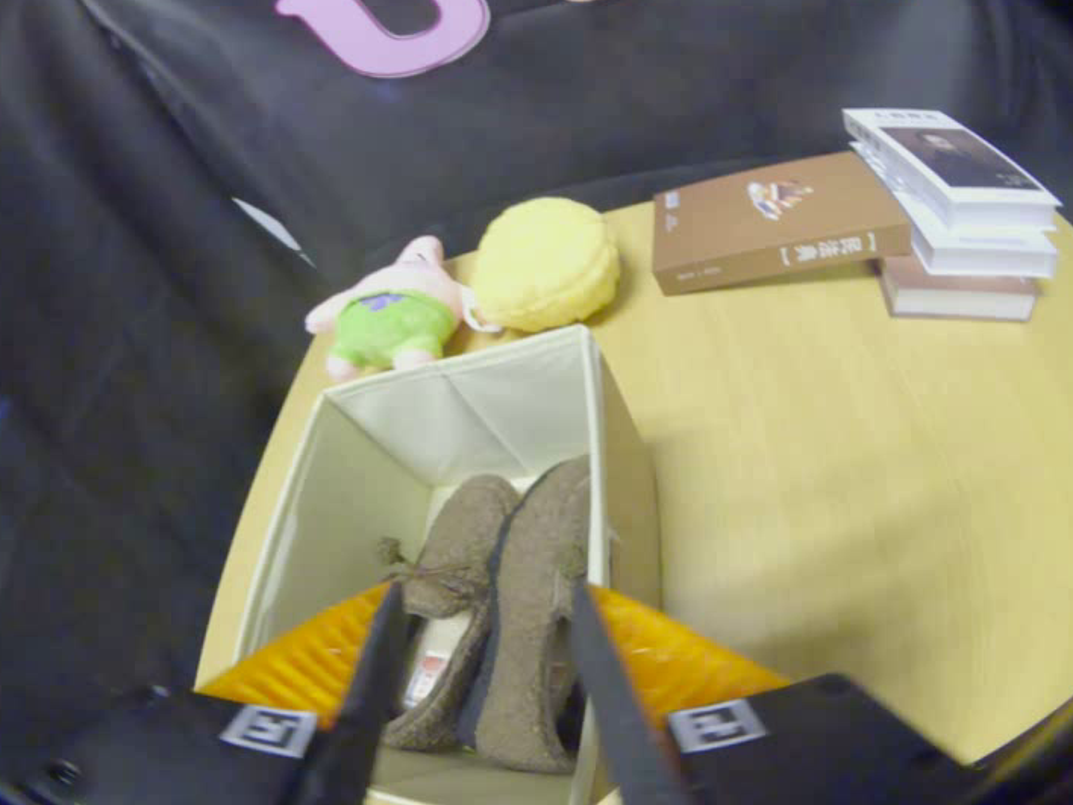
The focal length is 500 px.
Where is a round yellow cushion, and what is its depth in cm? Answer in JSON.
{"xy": [550, 258], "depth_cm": 45.6}
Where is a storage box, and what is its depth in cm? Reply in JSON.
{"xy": [503, 410], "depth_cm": 33.1}
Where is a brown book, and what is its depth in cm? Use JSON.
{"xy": [793, 217], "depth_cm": 39.8}
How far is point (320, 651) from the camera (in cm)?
9.5
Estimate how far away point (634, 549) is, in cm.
24.3
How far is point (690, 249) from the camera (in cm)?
45.4
